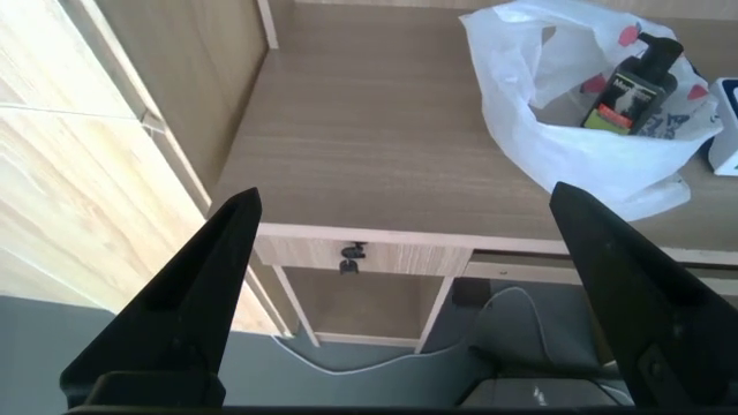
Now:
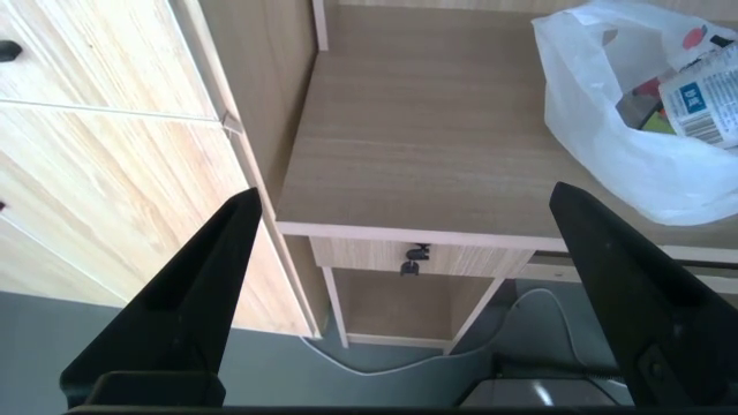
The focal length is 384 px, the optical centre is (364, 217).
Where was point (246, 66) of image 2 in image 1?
[167, 64]
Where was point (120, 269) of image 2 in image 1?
[79, 268]
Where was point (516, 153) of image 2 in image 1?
[454, 150]
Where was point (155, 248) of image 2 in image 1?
[107, 247]
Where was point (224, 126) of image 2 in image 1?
[144, 124]
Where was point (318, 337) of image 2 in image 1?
[289, 336]
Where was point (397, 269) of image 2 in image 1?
[336, 267]
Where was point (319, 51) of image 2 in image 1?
[270, 49]
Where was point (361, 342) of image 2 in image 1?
[332, 341]
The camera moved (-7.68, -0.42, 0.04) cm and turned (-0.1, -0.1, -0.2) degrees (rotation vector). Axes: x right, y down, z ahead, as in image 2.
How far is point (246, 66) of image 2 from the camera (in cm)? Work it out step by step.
In image 1: (167, 64)
Lens distortion: small
Corrected for the turn = (167, 64) rotated by (0.1, 0.1, 0.2) degrees = (168, 63)
Shift in x = 168 - 246 = -78 px
Pixels from centre = 168 - 364 = -196 px
Depth = (focal length * move right - pixels from centre * move ahead) / shift = (384 * (-7.68) - (-196) * 0.04) / (-78) = (-2949.12 - (-7.84)) / (-78) = -2941.28 / (-78) = 37.7 cm
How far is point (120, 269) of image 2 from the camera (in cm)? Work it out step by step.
In image 1: (79, 268)
Lens distortion: small
Corrected for the turn = (79, 268) rotated by (0.1, 0.1, 0.2) degrees = (80, 266)
Shift in x = 80 - 120 = -40 px
Pixels from centre = 80 - 364 = -284 px
Depth = (focal length * move right - pixels from centre * move ahead) / shift = (384 * (-7.68) - (-284) * 0.04) / (-40) = (-2949.12 - (-11.36)) / (-40) = -2937.76 / (-40) = 73.4 cm
